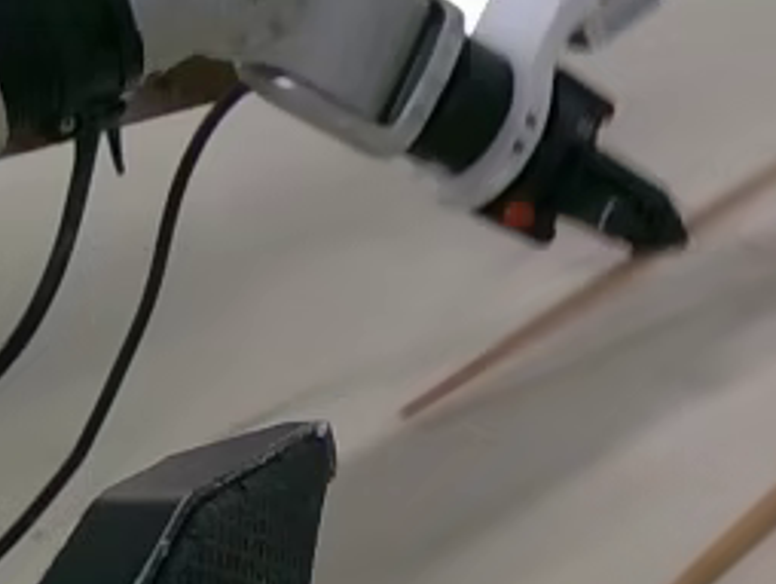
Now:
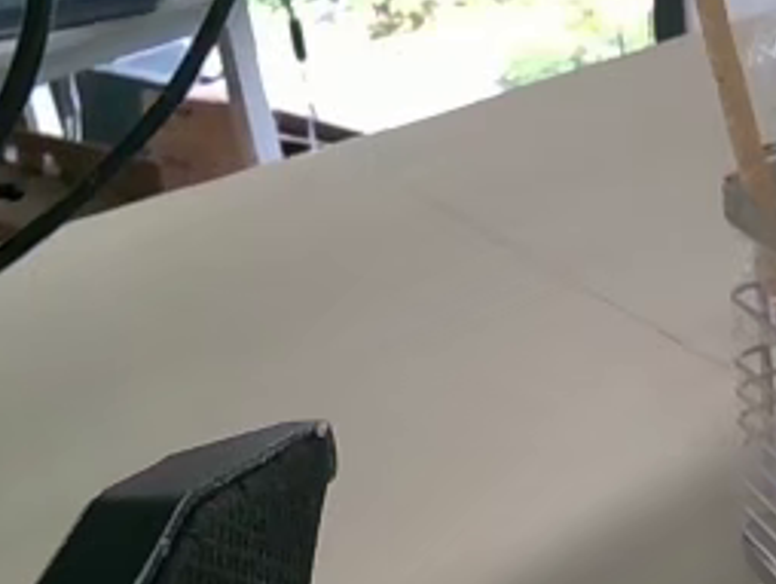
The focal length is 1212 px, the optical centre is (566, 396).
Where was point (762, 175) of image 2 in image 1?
out of view
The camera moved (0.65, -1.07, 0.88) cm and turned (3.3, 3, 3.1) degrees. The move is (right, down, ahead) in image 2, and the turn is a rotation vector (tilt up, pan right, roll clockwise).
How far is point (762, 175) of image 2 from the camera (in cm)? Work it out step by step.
In image 1: out of view, so can't triangulate
Depth by eye ~ 30.5 cm
